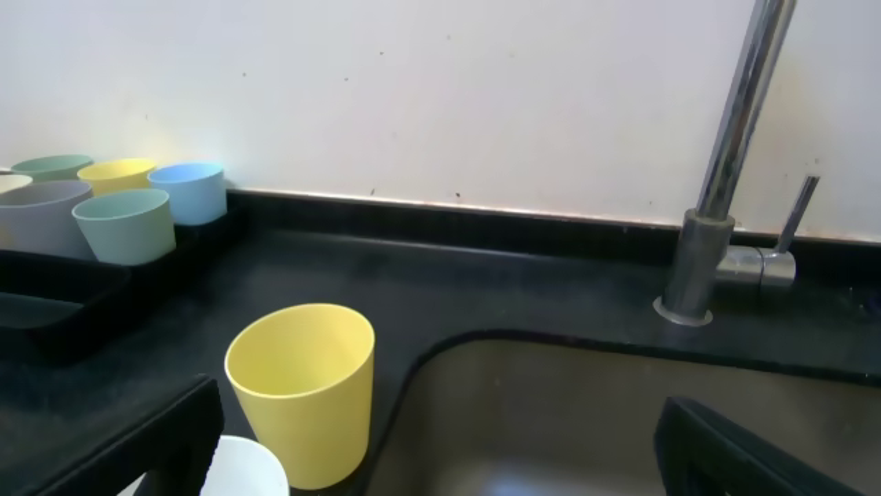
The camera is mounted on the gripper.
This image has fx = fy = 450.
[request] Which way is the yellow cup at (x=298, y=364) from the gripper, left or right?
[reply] left
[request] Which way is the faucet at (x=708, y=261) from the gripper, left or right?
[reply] right
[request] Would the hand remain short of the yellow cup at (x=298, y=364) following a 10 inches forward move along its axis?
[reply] No.
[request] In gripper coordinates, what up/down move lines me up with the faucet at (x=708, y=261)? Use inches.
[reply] down by 4.0
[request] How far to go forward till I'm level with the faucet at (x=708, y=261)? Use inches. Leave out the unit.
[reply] 9.9
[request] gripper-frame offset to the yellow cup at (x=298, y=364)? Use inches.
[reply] left by 3.5; down by 4.5; forward by 5.4
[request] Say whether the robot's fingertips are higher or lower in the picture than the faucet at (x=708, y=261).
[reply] Lower.
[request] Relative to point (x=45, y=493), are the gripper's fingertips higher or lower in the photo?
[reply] Higher.
